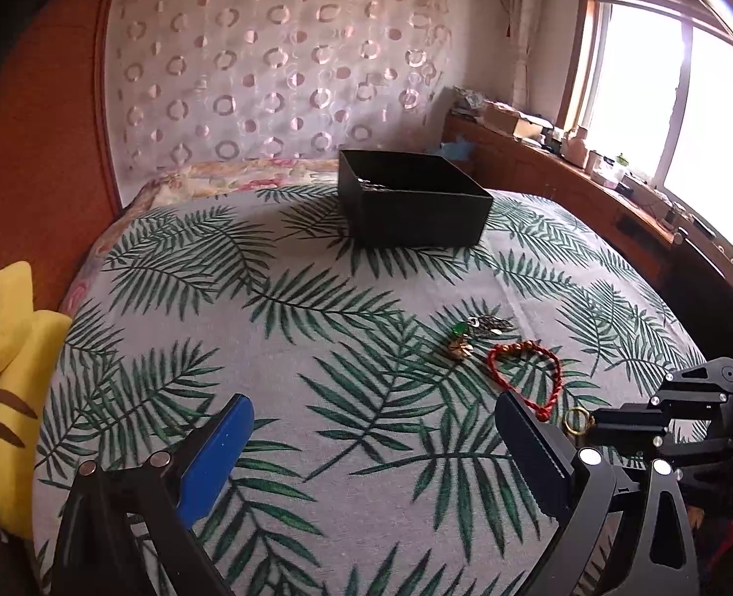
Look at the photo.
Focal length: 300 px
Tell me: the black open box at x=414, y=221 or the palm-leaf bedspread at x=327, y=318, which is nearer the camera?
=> palm-leaf bedspread
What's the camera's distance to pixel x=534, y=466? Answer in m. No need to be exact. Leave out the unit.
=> 0.07
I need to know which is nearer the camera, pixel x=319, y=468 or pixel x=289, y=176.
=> pixel x=319, y=468
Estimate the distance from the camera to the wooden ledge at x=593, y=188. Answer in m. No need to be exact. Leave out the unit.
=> 1.03
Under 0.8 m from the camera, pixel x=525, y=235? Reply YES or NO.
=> YES
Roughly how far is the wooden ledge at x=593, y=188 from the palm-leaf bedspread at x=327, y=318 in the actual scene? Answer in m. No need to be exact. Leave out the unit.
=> 1.46
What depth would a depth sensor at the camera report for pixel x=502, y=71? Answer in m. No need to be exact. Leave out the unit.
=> 1.61
